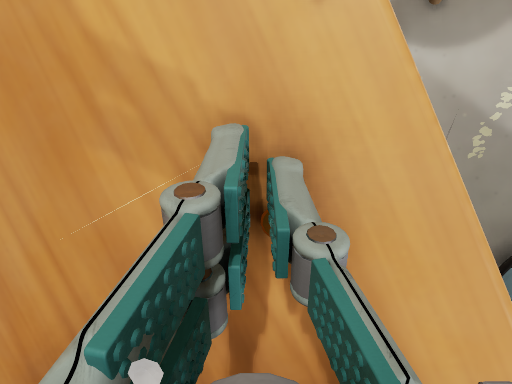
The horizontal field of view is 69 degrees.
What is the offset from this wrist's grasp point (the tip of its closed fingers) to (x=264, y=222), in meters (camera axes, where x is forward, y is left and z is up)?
(0.027, -0.003, -0.010)

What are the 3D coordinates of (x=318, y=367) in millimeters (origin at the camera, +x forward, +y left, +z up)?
(173, -29, -81)

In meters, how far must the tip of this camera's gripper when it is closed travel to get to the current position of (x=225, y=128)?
0.027

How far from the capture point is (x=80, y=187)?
185 mm

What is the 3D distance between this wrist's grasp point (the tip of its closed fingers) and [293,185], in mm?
17

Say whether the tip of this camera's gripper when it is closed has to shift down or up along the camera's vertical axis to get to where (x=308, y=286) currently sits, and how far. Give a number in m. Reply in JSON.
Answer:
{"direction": "down", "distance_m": 0.022}

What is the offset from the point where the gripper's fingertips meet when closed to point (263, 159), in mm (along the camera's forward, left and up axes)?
(27, -2, 17)

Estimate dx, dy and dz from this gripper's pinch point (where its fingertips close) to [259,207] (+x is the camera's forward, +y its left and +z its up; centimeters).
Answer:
(3.2, -0.1, -0.4)

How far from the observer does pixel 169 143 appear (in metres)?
0.169

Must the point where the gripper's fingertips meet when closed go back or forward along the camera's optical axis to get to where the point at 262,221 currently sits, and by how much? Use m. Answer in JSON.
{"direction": "forward", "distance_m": 0.028}

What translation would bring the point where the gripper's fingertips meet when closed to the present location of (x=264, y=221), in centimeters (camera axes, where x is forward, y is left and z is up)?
(2.7, -0.3, -1.0)

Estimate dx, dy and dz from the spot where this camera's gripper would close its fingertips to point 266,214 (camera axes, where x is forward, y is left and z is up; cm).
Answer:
(2.6, -0.4, -0.7)

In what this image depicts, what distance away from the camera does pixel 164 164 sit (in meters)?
0.172

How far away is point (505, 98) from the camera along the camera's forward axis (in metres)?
0.804

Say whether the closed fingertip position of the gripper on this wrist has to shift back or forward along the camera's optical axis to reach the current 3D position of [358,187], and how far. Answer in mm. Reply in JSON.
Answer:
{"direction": "forward", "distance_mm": 19}

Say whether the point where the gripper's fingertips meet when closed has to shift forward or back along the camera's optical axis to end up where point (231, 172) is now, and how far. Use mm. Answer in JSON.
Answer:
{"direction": "back", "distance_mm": 30}

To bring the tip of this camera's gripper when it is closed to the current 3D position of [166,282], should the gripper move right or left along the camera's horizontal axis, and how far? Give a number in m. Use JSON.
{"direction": "left", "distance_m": 0.017}
